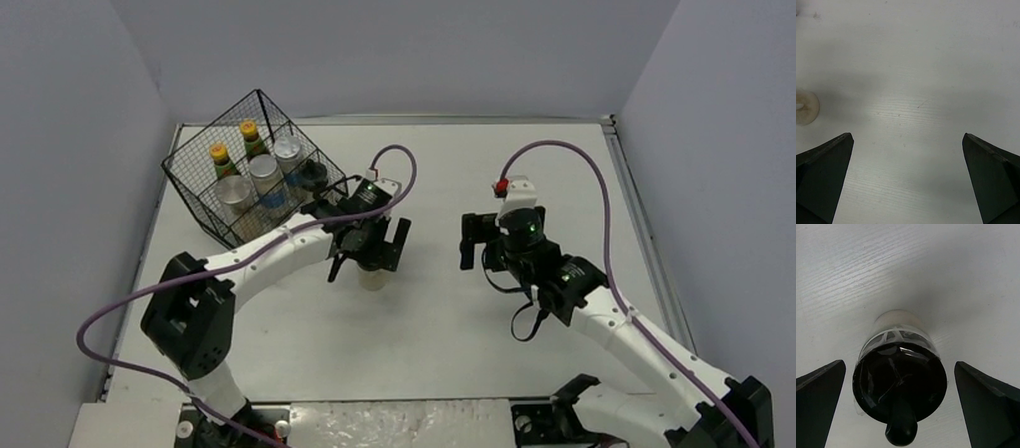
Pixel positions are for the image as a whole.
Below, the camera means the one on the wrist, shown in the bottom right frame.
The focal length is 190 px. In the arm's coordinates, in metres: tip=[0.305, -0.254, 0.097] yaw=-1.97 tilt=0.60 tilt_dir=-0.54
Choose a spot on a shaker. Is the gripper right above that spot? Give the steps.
Shaker: at (899, 378)
Going straight down, the gripper lands at: (899, 364)
Gap right in the picture ≈ -0.002 m
Gap up in the picture ≈ 0.008 m (as if seen from straight overhead; perspective puts the point's pixel below the landing spot)
Picture right, in the arm's axes = (cos(yaw), sin(yaw)) = (cos(-1.97), sin(-1.97)) = (-0.389, -0.921)
Picture up, in the arm's axes = (-sin(yaw), cos(yaw)) = (0.921, -0.389)
Move = gap right * picture right + gap up * picture up = -0.002 * (-0.389, -0.921) + 0.008 * (0.921, -0.389) = (0.008, -0.001) m
New position = tip + move = (0.305, -0.254) + (0.008, -0.001) = (0.313, -0.255) m
Length of the move = sqrt(0.008^2 + (-0.001)^2) = 0.008 m
Lined up (within 0.02 m)? 0.008 < 0.02, so yes
